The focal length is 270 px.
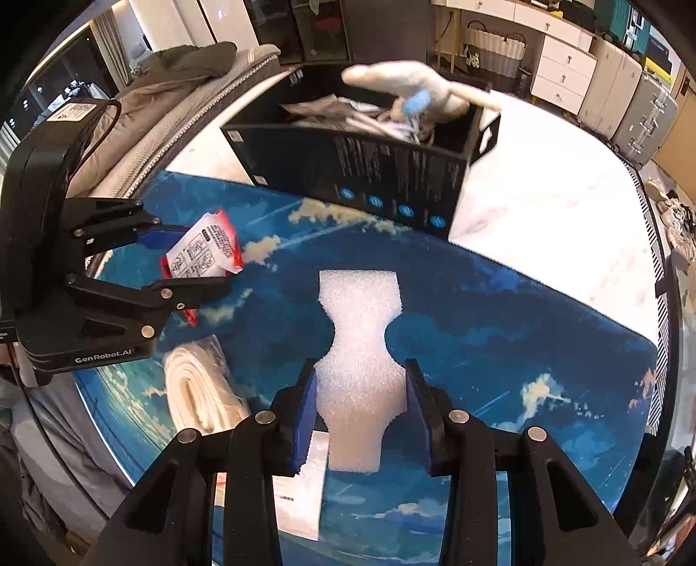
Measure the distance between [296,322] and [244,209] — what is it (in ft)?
0.368

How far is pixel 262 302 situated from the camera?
0.537ft

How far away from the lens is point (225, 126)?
14.0 centimetres

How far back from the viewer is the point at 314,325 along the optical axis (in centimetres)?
15.5

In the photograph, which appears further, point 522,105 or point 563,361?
point 522,105

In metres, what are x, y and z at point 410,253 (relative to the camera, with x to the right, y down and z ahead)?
(0.031, -0.030, 0.163)

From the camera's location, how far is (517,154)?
190 mm

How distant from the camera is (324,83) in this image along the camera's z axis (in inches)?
7.30

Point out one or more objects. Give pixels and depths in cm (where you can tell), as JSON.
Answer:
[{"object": "white marble table", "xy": [543, 196], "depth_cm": 17.1}, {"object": "flat clear bag", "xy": [304, 487]}]

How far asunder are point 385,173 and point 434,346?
0.099 metres

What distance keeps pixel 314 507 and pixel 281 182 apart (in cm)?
22.0

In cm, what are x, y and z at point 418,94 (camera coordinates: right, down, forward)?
(3.1, -11.1, 10.9)

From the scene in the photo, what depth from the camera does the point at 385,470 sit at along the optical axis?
4.83 inches

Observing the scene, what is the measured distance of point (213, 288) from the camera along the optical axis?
140 millimetres

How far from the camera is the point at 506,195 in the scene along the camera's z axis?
174 millimetres

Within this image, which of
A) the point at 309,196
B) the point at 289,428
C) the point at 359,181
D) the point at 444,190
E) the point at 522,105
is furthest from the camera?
the point at 522,105

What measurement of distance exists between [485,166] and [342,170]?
0.417 feet

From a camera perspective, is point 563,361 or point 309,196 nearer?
point 563,361
